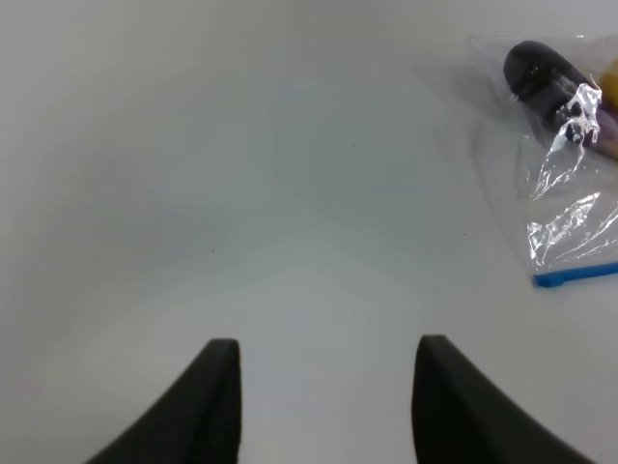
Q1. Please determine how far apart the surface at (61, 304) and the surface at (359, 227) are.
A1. 22.5 centimeters

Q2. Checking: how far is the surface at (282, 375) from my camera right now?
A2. 38.8 centimeters

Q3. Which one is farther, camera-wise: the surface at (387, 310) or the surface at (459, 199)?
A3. the surface at (459, 199)

